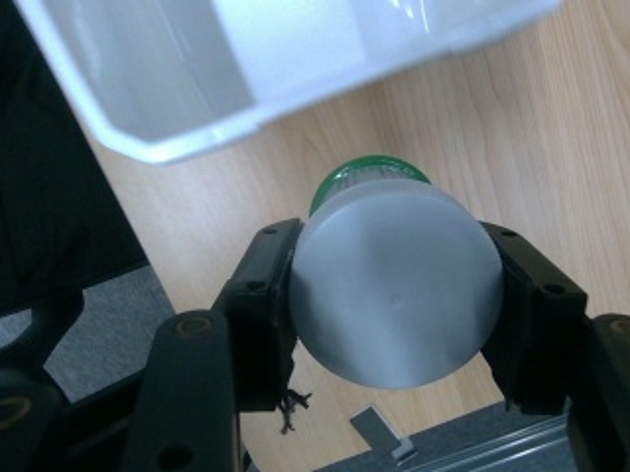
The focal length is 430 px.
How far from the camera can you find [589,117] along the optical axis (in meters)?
0.278

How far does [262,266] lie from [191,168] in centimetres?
21.2

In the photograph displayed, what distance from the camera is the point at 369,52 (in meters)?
0.263

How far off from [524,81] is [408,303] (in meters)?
0.252

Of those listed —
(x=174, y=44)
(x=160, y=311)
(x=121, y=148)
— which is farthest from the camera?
(x=160, y=311)

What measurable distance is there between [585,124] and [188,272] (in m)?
0.289

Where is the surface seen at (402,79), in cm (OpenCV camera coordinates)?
(5.6, -10.0, 26.9)

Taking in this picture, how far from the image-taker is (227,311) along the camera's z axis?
7.6cm

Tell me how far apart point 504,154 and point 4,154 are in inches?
13.43

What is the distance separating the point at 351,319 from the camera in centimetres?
8.3

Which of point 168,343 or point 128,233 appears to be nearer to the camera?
point 168,343

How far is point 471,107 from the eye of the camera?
0.275 meters

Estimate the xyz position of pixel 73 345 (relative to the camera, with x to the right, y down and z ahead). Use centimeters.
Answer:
(-53.9, 24.5, 99.1)

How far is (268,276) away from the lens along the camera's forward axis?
8.0 cm

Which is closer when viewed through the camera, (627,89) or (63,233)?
(627,89)

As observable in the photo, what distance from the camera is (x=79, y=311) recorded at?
0.546m

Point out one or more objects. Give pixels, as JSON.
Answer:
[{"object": "green cap", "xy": [369, 168]}]

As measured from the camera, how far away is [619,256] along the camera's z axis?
30.6cm
